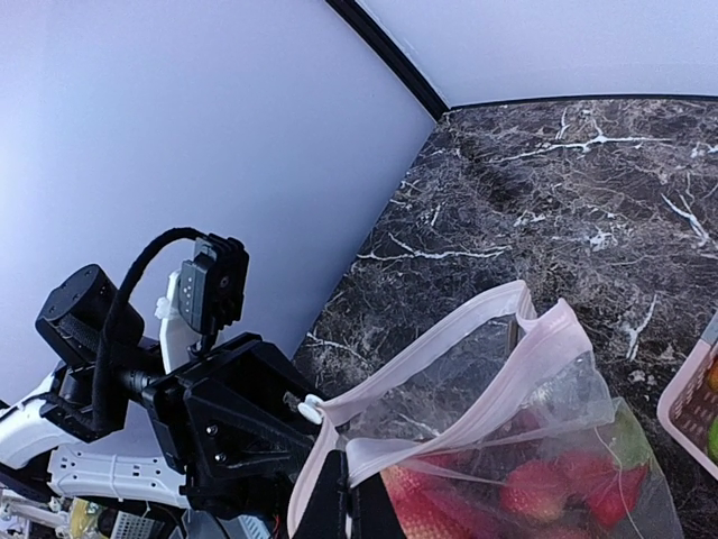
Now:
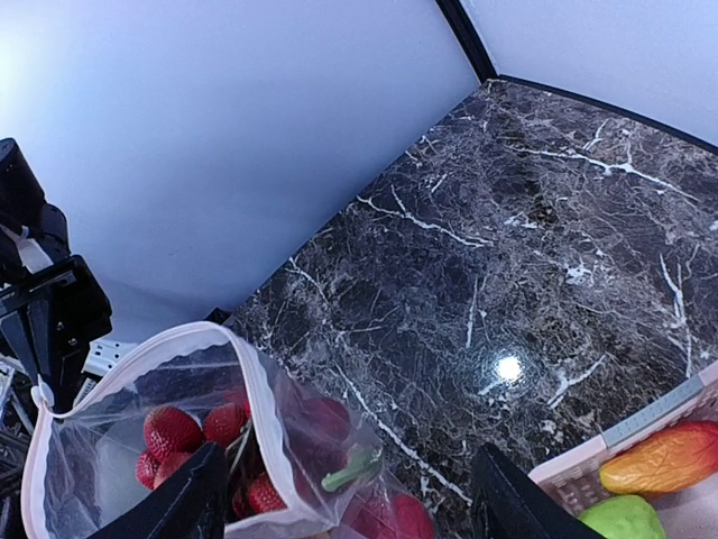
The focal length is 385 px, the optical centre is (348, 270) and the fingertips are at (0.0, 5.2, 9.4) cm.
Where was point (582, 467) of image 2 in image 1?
[693, 384]
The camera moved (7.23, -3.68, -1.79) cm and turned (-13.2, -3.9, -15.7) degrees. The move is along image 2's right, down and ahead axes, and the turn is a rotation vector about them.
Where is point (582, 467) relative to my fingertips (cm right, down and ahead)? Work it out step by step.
Match in image 1: (693, 384)
Lens distortion: too large to triangulate
Estimated depth ~ 21.6 cm
Right of the camera ~ 16.9 cm
Down from the camera ~ 14.2 cm
Offset = (right, down, depth) - fingertips = (16.9, 14.2, 21.6) - (0.0, 5.2, 9.4) = (16.9, 9.0, 12.2) cm
Between the fingers? no
